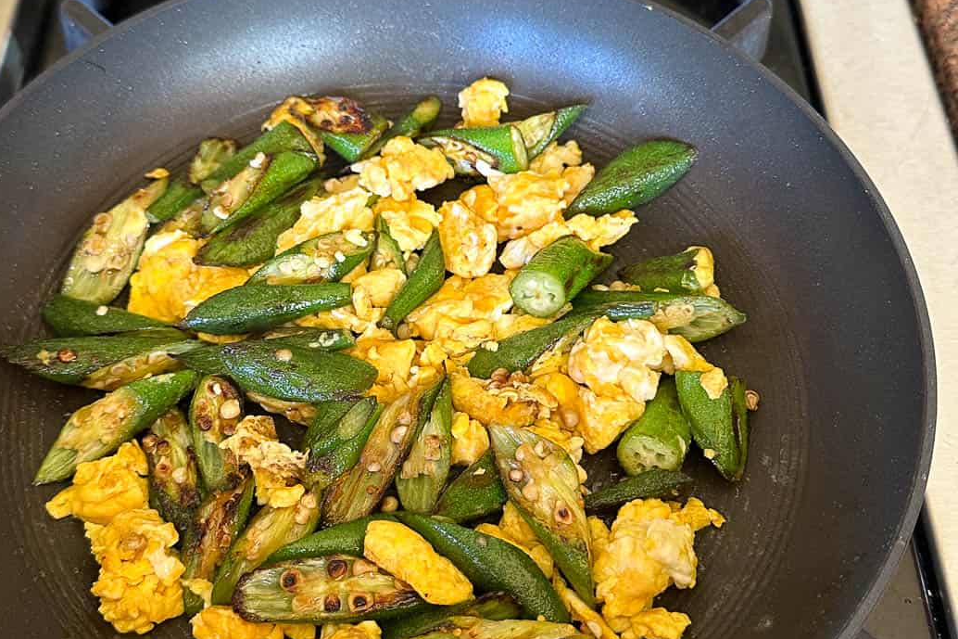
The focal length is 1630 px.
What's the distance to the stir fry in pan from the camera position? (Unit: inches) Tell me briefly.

21.3 inches.

